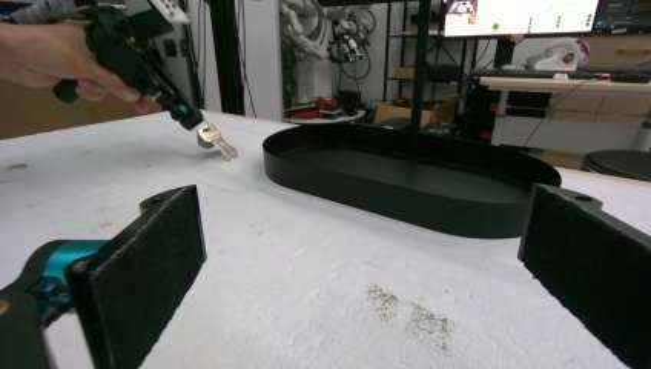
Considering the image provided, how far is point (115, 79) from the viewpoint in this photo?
0.344m

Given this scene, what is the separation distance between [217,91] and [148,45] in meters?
1.378

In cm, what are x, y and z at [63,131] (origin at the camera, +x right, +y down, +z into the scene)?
(-44.3, -8.9, 56.0)

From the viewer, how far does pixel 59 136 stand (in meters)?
0.532

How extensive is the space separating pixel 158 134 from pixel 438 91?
9.869 feet

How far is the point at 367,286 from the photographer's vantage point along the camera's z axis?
0.199 meters

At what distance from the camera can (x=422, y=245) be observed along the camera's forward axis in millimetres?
238

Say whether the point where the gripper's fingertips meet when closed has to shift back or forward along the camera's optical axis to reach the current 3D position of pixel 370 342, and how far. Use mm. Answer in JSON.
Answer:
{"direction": "forward", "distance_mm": 51}

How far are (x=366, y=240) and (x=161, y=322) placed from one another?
18.6 centimetres

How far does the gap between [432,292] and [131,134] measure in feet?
1.730

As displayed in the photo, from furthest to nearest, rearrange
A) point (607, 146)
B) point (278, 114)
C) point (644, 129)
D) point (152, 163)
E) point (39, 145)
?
point (278, 114)
point (607, 146)
point (644, 129)
point (39, 145)
point (152, 163)

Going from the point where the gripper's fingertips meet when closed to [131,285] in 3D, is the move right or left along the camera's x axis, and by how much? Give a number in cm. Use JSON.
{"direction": "left", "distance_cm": 4.4}

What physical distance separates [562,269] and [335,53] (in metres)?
3.148

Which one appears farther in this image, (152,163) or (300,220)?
(152,163)

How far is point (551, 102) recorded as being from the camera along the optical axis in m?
1.792

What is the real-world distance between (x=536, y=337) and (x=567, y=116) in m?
2.001

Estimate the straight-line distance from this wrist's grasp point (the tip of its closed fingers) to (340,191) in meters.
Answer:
0.183

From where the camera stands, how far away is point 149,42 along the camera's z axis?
0.373 m

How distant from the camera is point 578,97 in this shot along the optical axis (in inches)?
67.09

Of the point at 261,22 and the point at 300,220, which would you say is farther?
the point at 261,22

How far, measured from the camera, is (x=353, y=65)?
3.583m

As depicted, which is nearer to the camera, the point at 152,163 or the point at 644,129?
the point at 152,163

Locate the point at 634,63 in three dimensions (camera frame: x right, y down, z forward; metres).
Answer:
(1.574, -0.610, 1.689)

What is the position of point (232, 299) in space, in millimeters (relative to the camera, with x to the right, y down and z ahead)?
(-53, 66, 192)

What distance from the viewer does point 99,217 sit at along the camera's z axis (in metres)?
0.280

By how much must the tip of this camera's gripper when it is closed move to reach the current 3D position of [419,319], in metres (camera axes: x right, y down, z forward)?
(0.041, 0.065, 0.063)

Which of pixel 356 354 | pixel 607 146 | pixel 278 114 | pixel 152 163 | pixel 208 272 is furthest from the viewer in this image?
pixel 278 114
